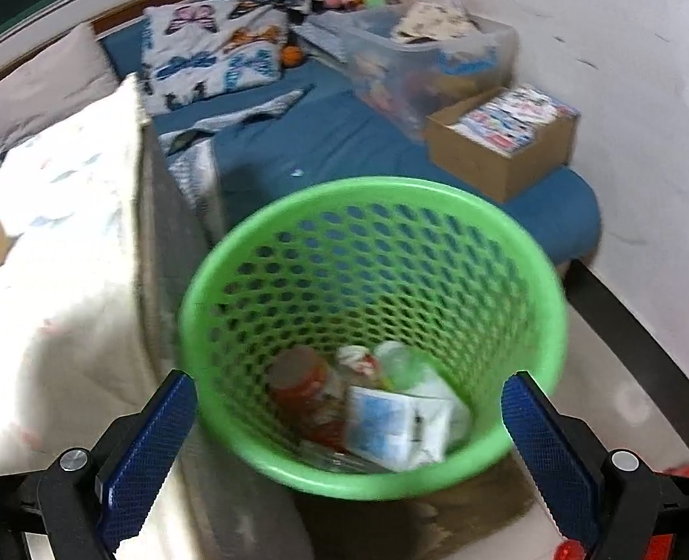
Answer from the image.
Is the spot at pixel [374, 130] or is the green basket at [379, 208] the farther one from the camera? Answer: Looking at the spot at pixel [374, 130] and the green basket at [379, 208], the one further back is the spot at pixel [374, 130].
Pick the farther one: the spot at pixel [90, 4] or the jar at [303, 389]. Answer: Of the spot at pixel [90, 4] and the jar at [303, 389], the more distant from the viewpoint is the spot at pixel [90, 4].
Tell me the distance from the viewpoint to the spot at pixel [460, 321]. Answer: The picture puts the spot at pixel [460, 321] at a depth of 40.4 centimetres.
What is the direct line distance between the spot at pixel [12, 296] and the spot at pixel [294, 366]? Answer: The distance of the spot at pixel [12, 296] from the spot at pixel [294, 366] is about 28.1 centimetres.
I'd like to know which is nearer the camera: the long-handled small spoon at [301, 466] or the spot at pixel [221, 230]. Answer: I can't answer that: there isn't a long-handled small spoon in the photo.
